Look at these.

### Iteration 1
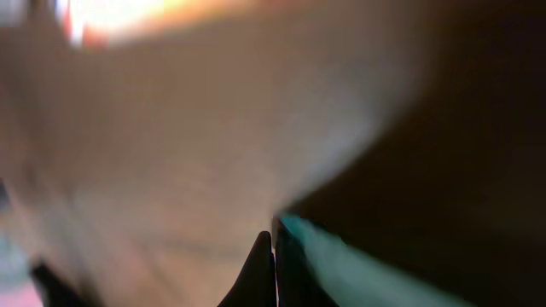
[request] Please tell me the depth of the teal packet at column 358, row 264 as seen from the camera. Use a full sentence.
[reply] From where the picture was taken, the teal packet at column 358, row 264 is about 8.0 centimeters away.
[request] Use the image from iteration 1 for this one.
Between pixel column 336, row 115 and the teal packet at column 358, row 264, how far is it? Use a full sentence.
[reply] The straight-line distance between the teal packet at column 358, row 264 and pixel column 336, row 115 is 4.4 centimeters.

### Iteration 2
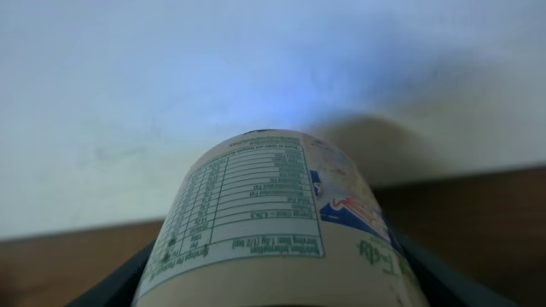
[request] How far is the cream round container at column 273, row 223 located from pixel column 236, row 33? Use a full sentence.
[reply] The estimated distance from pixel column 236, row 33 to the cream round container at column 273, row 223 is 14.0 centimeters.
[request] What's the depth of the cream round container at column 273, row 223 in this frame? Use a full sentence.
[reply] The camera sees the cream round container at column 273, row 223 at a depth of 5.6 centimeters.
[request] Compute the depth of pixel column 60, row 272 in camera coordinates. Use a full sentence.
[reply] From the lens, pixel column 60, row 272 is about 39.1 centimeters away.
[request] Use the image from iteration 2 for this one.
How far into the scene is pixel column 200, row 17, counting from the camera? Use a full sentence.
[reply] The z-distance from the camera to pixel column 200, row 17 is 15.9 centimeters.
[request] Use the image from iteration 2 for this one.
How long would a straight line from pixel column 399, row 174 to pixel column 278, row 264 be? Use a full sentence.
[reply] distance from pixel column 399, row 174 to pixel column 278, row 264 is roughly 25.6 centimeters
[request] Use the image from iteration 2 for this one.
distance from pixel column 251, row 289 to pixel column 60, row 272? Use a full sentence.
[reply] The distance of pixel column 251, row 289 from pixel column 60, row 272 is about 47.8 centimeters.
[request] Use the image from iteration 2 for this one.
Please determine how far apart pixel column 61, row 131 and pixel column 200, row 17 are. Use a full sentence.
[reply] As the crow flies, pixel column 61, row 131 to pixel column 200, row 17 is 17.4 centimeters.
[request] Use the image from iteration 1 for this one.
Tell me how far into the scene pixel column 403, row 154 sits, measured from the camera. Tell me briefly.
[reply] Pixel column 403, row 154 sits 6.4 centimeters from the camera.
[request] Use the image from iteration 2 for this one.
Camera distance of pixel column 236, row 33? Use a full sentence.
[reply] From the lens, pixel column 236, row 33 is about 16.5 centimeters away.
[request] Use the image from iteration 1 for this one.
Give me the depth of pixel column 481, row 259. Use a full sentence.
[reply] By my estimate, pixel column 481, row 259 is 6.2 centimeters from the camera.
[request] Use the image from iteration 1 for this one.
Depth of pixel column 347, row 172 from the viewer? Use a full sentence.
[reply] The distance between the lens and pixel column 347, row 172 is 7.3 centimeters.
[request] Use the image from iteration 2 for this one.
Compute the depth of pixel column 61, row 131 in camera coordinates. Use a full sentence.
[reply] The z-distance from the camera to pixel column 61, row 131 is 23.9 centimeters.
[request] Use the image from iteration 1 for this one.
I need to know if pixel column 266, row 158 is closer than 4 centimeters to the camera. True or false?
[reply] false
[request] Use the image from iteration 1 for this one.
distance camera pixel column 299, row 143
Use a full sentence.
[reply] The range from the camera to pixel column 299, row 143 is 7.9 centimeters.
